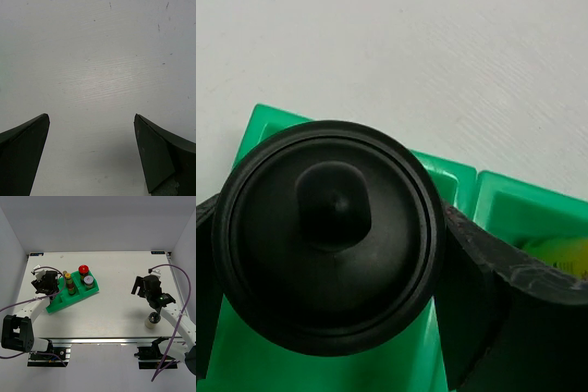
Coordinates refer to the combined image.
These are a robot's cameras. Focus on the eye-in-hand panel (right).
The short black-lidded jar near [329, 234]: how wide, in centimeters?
roughly 5.9 centimeters
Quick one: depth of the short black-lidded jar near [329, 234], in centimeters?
roughly 8.6 centimeters
